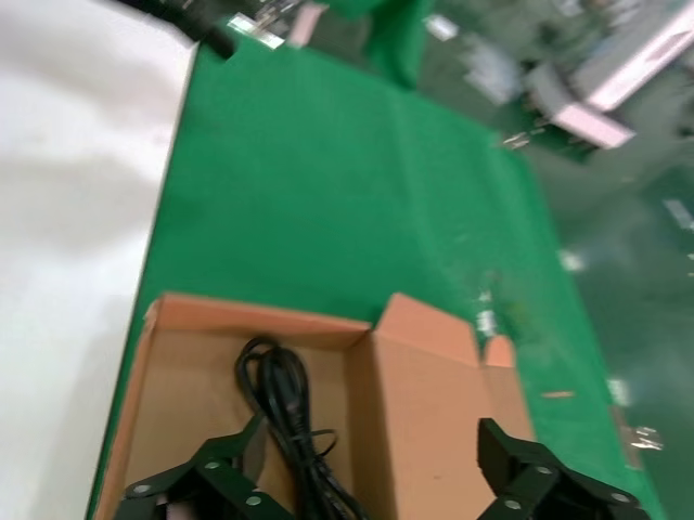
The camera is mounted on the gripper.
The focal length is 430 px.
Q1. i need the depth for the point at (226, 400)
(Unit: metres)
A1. 0.333 metres

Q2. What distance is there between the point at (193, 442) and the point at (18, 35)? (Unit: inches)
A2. 16.9 inches

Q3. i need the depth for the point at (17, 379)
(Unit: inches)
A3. 10.8 inches

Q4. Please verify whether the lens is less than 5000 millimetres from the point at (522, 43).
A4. Yes

